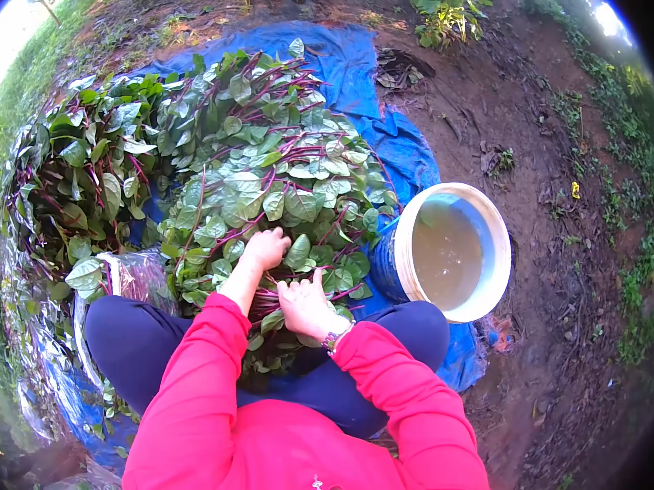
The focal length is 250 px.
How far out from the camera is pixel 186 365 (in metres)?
0.231

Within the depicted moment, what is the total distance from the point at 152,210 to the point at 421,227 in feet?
2.553

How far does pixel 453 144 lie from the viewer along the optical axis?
90.5cm

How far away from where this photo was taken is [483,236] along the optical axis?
580mm

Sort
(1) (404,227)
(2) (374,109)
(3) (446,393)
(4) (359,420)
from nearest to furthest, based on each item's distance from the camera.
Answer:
1. (3) (446,393)
2. (4) (359,420)
3. (1) (404,227)
4. (2) (374,109)

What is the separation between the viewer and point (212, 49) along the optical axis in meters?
0.761

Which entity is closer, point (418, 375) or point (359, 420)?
point (418, 375)

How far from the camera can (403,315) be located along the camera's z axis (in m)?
0.386

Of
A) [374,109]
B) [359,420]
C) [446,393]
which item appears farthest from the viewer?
[374,109]

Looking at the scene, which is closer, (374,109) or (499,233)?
(499,233)

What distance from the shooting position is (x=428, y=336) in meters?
0.357

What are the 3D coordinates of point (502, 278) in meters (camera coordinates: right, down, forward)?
(0.432, 0.078, 0.501)

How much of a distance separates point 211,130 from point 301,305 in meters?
0.538

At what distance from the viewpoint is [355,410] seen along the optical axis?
35.2 centimetres

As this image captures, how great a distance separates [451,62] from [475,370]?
150.0cm

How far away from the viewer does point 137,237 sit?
2.066ft

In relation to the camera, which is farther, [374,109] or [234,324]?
[374,109]

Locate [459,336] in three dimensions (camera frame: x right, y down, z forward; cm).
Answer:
(47.4, 31.9, 76.0)

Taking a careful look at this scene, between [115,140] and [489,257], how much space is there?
100.8cm

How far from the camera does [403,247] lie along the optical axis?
18.28 inches

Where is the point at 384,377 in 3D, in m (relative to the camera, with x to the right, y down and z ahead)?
(0.081, 0.178, 0.302)

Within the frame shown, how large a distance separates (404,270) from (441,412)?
274 millimetres

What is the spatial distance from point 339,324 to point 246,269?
7.47 inches
